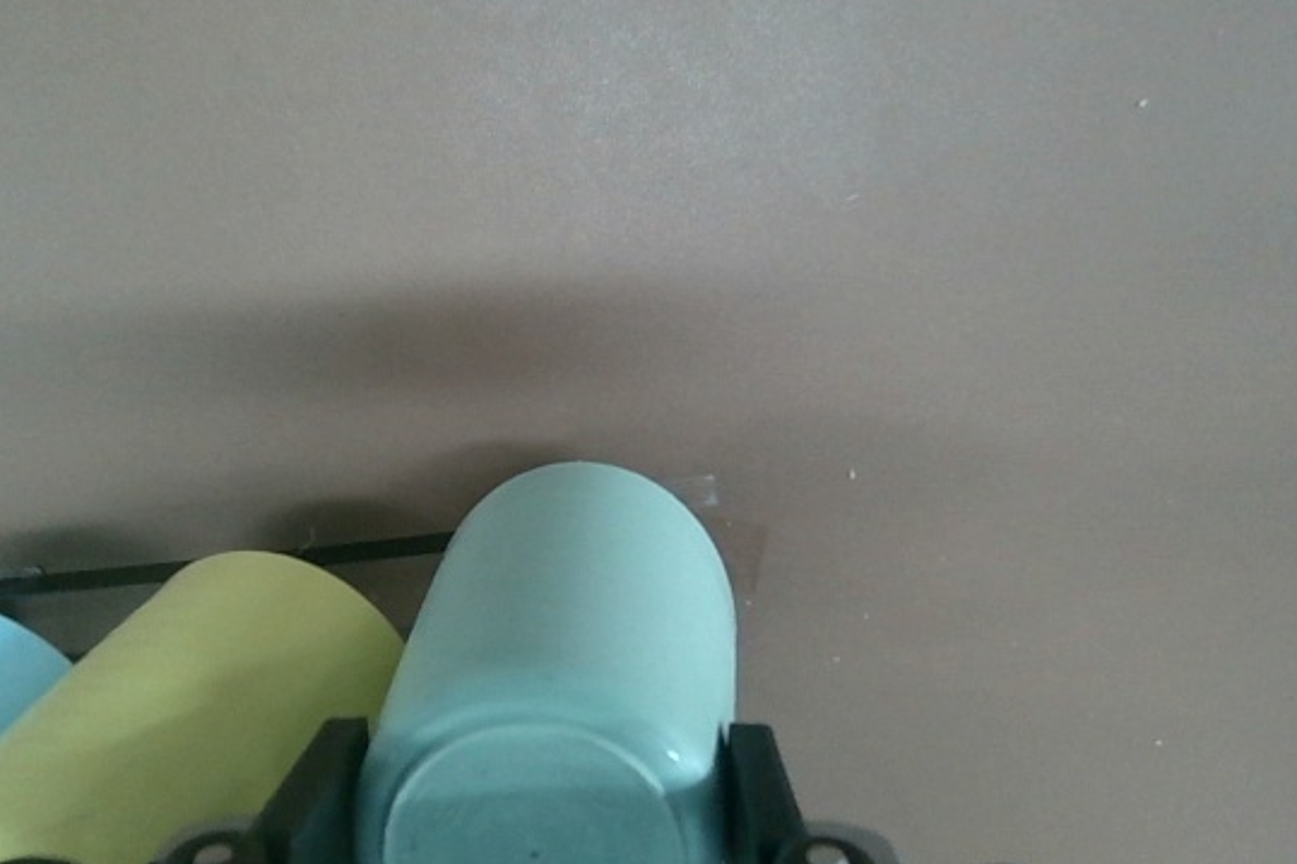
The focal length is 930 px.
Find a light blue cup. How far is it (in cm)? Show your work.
Pixel: (537, 793)
Opposite edges: (382, 719), (715, 745)
Size in the image = √((715 - 382)² + (745 - 719)²) = 334 px
Physical size ≈ 5.0 cm
Distance from the camera = focal length × physical size / size in the image = 930 × 5.0 / 334 = 13.9 cm
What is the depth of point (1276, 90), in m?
0.268
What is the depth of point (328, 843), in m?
0.132
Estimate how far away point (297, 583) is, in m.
0.200
